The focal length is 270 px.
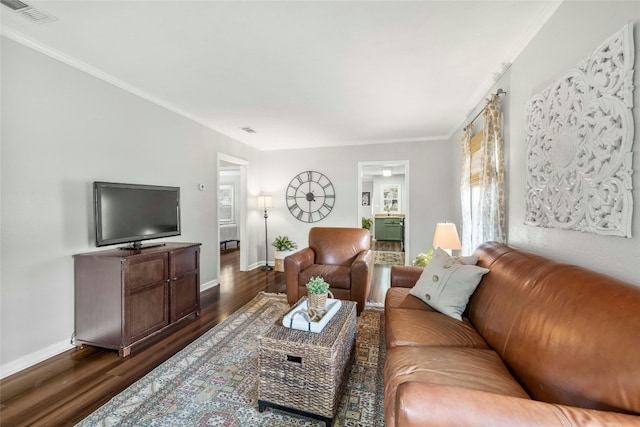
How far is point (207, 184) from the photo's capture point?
4.03 metres

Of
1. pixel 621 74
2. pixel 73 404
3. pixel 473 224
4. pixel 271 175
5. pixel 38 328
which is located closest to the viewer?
pixel 621 74

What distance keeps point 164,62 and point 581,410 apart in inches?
128

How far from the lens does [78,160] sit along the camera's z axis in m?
2.37

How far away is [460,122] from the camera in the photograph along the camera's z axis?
157 inches

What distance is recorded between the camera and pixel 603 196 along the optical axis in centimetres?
128

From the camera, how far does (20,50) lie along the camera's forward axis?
2.00 m

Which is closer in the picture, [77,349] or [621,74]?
[621,74]

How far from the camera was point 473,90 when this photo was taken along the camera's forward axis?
294 centimetres

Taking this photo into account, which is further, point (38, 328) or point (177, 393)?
point (38, 328)

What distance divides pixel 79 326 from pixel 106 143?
1.67m

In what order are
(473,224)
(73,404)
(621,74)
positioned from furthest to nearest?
(473,224)
(73,404)
(621,74)

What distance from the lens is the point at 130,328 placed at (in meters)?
2.24

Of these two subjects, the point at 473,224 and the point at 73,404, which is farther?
the point at 473,224

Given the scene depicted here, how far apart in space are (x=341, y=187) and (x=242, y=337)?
3.48m

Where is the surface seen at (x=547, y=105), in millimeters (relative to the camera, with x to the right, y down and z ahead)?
(1432, -680, 1703)

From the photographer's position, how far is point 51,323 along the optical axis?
2191 mm

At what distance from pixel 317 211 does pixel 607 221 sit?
444cm

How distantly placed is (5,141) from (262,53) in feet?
6.41

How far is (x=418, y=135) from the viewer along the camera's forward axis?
475 centimetres

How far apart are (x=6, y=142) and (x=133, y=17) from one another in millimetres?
1275

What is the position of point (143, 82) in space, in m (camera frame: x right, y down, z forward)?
(-1.78, -1.32, 2.74)

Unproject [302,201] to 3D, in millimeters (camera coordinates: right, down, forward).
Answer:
(-358, -246, 5543)
